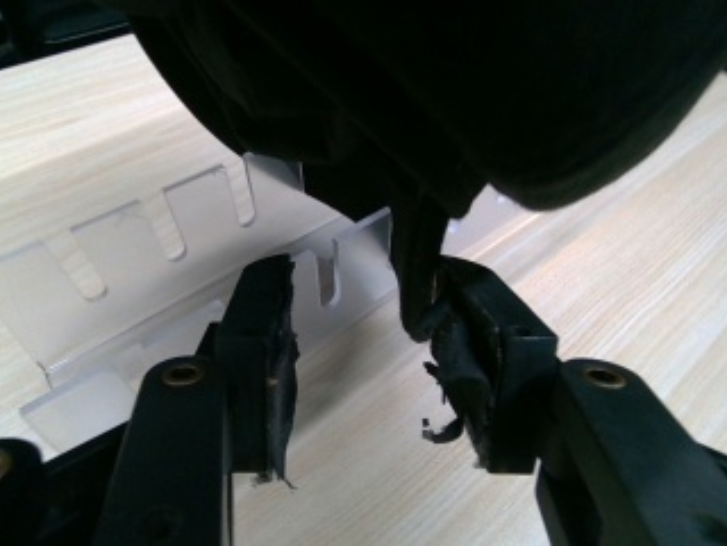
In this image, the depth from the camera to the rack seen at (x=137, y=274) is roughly 20.9 centimetres.
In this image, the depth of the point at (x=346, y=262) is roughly 19.7 centimetres.
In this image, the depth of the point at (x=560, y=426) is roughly 7.5 centimetres.
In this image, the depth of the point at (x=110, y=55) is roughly 40.8 centimetres.
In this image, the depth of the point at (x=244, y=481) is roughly 19.1 centimetres.
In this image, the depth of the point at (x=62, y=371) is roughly 21.1 centimetres.
